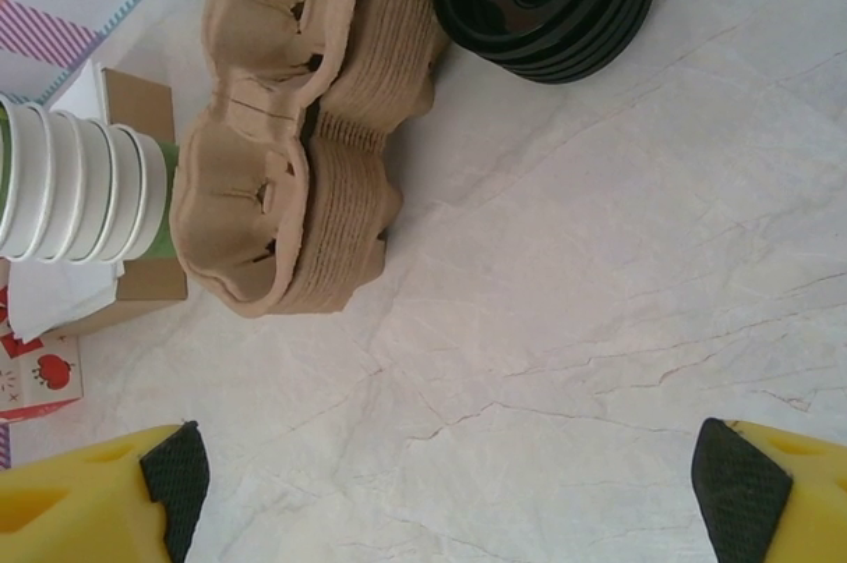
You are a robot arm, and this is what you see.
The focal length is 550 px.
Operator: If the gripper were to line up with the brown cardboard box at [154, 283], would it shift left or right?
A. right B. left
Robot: B. left
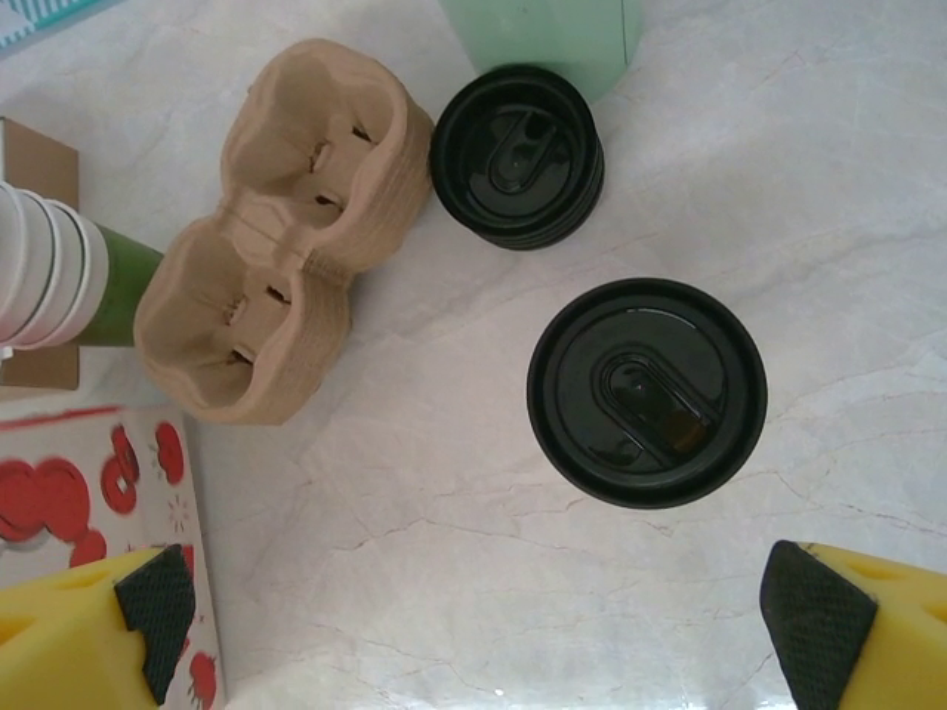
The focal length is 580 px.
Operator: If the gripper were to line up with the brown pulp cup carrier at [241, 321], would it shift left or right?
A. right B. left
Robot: B. left
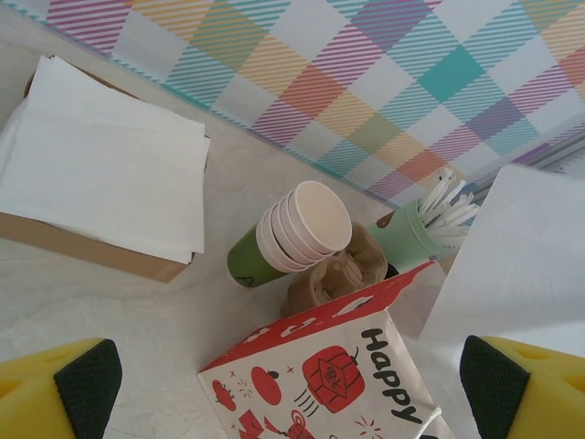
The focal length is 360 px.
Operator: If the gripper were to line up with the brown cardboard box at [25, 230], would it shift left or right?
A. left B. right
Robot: A. left
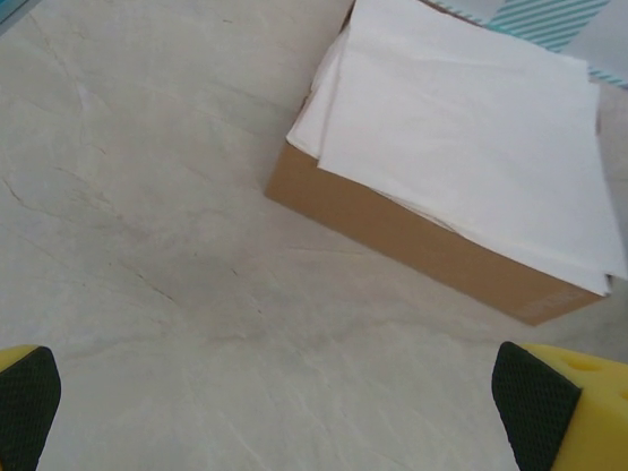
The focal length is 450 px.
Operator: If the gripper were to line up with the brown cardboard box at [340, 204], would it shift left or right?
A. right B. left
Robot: A. right
